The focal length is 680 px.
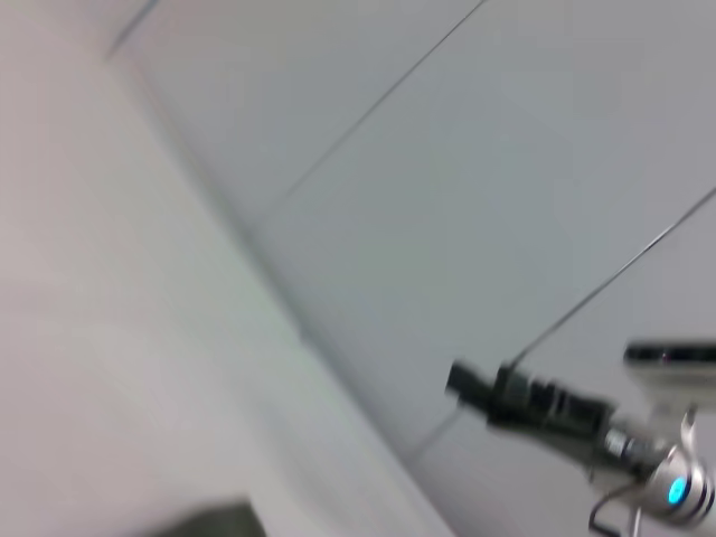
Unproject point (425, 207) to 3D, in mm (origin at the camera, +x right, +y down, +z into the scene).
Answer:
(99, -86, 900)

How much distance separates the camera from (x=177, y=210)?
80.1 centimetres

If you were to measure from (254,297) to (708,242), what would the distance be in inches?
20.79

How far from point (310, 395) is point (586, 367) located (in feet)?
1.092

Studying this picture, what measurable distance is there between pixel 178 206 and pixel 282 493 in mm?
398

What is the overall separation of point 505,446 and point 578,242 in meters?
0.265

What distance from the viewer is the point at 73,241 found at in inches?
22.04

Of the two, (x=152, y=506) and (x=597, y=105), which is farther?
(x=597, y=105)

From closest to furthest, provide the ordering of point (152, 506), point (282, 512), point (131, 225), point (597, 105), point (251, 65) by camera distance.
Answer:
point (152, 506) → point (282, 512) → point (131, 225) → point (597, 105) → point (251, 65)

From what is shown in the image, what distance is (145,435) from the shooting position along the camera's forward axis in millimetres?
461

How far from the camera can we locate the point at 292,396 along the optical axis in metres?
0.699

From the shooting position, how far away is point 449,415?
33.94 inches

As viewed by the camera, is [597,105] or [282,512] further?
[597,105]

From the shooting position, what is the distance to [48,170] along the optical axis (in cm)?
60.5

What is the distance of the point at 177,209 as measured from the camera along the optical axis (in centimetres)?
80.1

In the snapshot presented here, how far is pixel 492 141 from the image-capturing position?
0.876 meters

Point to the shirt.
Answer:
[212, 521]

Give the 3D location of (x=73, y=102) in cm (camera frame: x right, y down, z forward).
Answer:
(-30.5, -18.7, 75.5)
